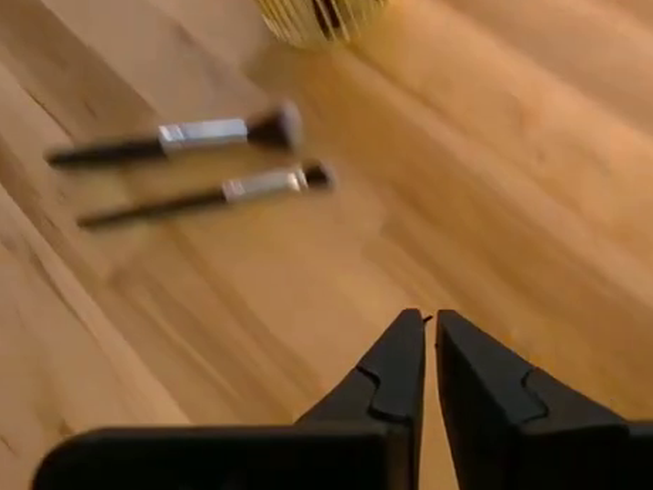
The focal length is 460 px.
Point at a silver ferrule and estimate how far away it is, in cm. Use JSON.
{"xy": [182, 135], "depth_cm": 22.5}
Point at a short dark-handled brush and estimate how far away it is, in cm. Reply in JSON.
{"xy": [271, 131], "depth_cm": 21.7}
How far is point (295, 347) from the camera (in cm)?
19.9
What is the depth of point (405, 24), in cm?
23.0
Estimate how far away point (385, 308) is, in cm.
19.6
